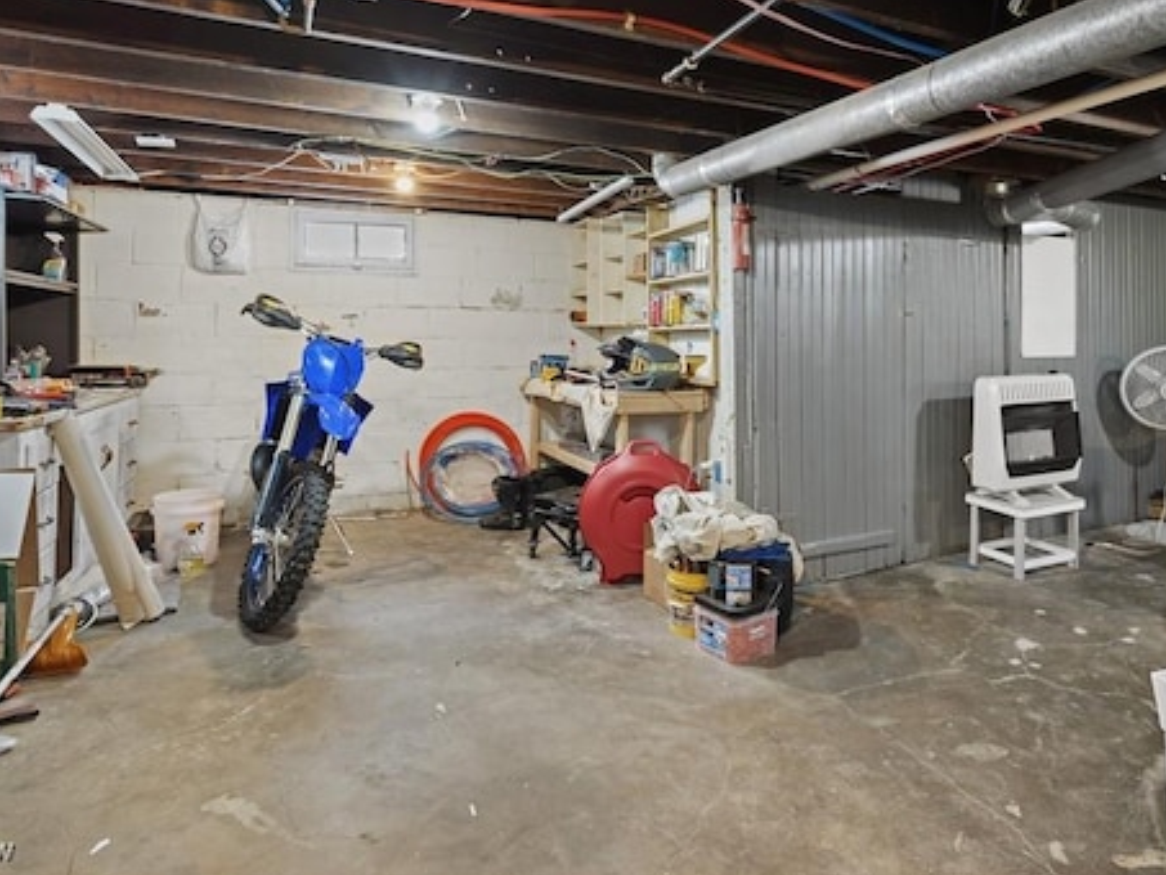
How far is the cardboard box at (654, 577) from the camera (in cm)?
351.0
